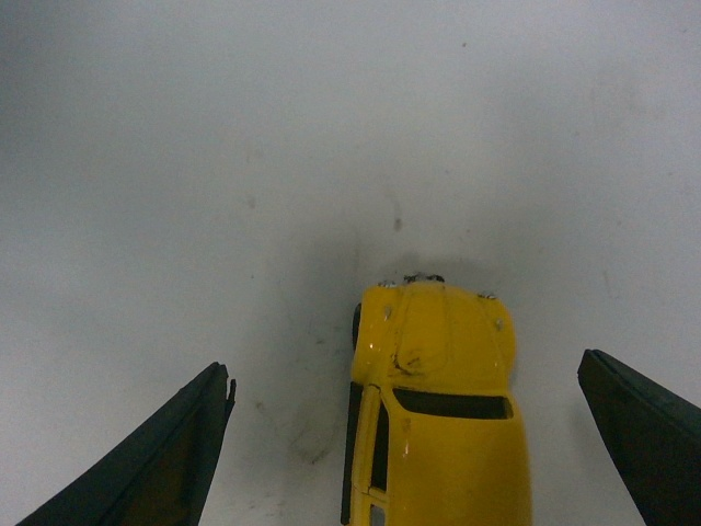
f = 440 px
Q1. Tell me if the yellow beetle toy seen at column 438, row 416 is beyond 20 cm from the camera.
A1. no

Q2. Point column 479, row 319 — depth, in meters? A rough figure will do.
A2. 0.11 m

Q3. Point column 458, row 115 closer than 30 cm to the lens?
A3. yes

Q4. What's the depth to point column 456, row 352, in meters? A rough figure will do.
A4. 0.10 m

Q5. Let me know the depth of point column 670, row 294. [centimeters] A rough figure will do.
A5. 16 cm

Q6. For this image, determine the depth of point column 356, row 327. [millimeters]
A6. 118 mm

